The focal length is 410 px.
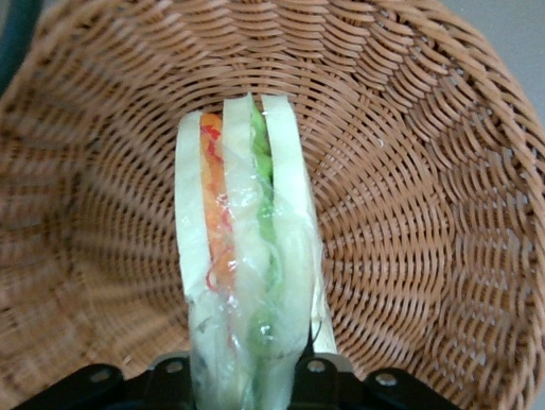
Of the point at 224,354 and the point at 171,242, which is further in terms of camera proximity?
the point at 171,242

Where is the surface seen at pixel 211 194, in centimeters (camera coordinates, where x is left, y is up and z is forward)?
(2.1, 0.3, 14.4)

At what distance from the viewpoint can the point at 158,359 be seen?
0.13 metres

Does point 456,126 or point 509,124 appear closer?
point 509,124

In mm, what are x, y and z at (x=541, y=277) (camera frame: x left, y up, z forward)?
(-119, -32, 176)

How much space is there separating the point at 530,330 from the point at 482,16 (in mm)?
162

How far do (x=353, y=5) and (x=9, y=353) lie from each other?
0.24 m

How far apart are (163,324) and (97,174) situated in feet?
0.31

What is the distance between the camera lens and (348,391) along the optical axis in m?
0.11

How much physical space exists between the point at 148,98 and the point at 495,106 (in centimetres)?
16.9

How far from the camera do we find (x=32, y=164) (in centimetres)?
21.2

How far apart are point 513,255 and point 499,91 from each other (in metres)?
0.08

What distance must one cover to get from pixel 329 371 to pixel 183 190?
0.08 meters

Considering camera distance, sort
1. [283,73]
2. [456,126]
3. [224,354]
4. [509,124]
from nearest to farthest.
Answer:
1. [224,354]
2. [509,124]
3. [456,126]
4. [283,73]

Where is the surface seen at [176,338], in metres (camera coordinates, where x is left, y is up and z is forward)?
(0.057, -0.079, 0.246)

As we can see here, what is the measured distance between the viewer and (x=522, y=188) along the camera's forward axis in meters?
0.18

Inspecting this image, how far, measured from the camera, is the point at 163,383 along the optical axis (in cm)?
11.1

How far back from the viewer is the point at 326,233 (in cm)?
22.7

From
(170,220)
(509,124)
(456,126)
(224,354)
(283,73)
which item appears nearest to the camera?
(224,354)

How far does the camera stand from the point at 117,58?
0.20m

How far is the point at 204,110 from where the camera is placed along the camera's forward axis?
0.22 m

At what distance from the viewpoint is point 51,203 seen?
0.752 ft

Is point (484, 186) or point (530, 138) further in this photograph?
point (484, 186)
